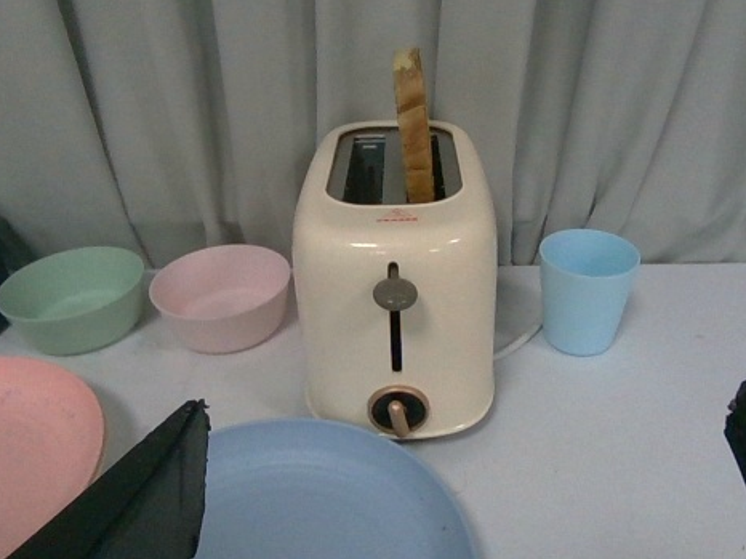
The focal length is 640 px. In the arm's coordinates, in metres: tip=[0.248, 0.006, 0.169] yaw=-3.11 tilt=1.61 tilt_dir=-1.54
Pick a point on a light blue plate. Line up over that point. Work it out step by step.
Light blue plate: at (335, 537)
Where the gripper would land: below the picture
Gap right in the picture ≈ -0.049 m
Gap up in the picture ≈ 0.174 m
Picture right, in the arm's axes = (cos(yaw), sin(yaw)) = (cos(-3.11), sin(-3.11)) = (-1.000, -0.032)
Picture up, in the arm's axes = (-sin(yaw), cos(yaw)) = (0.032, -1.000)
Move = gap right · picture right + gap up · picture up = -0.049 · (-1.000, -0.032) + 0.174 · (0.032, -1.000) = (0.055, -0.172) m
Target = tip + move = (0.248, 0.006) + (0.055, -0.172) = (0.303, -0.166) m
Distance to move = √(0.055² + (-0.172)²) = 0.181 m
Already lined up (within 0.02 m)? 0.181 ≥ 0.02, so no
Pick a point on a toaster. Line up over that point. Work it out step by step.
Toaster: at (396, 277)
Where the gripper would land: below the picture
Gap right in the picture ≈ -0.010 m
Gap up in the picture ≈ 0.231 m
Picture right, in the arm's axes = (cos(yaw), sin(yaw)) = (cos(-3.11), sin(-3.11)) = (-1.000, -0.032)
Picture up, in the arm's axes = (-sin(yaw), cos(yaw)) = (0.032, -1.000)
Move = gap right · picture right + gap up · picture up = -0.010 · (-1.000, -0.032) + 0.231 · (0.032, -1.000) = (0.017, -0.231) m
Target = tip + move = (0.248, 0.006) + (0.017, -0.231) = (0.265, -0.225) m
Distance to move = √(0.017² + (-0.231)²) = 0.232 m
Already lined up (within 0.02 m)? 0.232 ≥ 0.02, so no
